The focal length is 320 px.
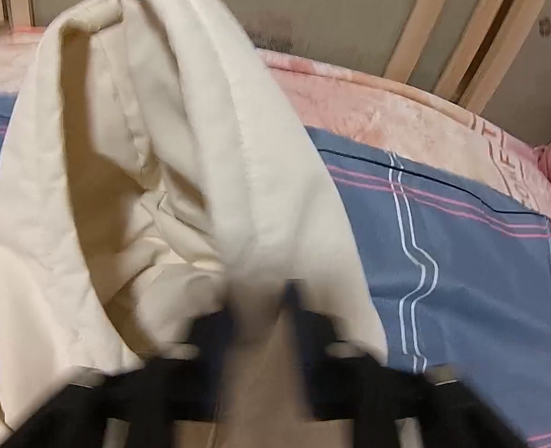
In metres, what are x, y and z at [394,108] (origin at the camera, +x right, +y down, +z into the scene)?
(0.187, -0.176, 0.450)

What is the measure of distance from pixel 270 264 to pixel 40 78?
0.541 feet

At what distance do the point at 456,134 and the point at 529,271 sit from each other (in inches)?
10.14

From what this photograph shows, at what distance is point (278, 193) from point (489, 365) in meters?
0.270

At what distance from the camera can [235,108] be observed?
0.373 feet

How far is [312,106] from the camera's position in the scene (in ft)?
1.278

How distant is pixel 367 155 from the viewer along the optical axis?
1.133ft

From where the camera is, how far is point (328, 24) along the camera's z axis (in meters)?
0.508

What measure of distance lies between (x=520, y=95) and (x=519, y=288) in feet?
1.954

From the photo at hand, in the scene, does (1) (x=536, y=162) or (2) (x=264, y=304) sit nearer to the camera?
(2) (x=264, y=304)

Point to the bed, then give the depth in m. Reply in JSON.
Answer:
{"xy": [476, 245], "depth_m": 0.316}

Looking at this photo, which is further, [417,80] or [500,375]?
[417,80]

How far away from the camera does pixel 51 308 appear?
0.399 feet

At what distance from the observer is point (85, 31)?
14.5 centimetres

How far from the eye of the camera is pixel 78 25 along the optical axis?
140 mm

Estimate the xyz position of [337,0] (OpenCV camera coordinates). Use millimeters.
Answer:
(117, -400, 467)

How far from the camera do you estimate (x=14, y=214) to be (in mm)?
127
